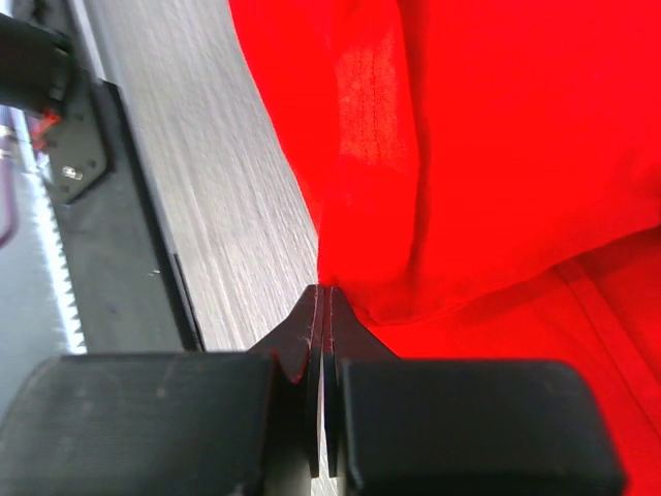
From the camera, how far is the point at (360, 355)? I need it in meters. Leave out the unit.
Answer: 0.082
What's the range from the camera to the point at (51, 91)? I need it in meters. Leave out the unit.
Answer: 0.299
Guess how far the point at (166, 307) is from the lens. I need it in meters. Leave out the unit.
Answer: 0.271
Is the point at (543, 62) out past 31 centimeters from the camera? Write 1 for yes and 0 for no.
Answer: 0
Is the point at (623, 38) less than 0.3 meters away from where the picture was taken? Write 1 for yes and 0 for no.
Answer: 1
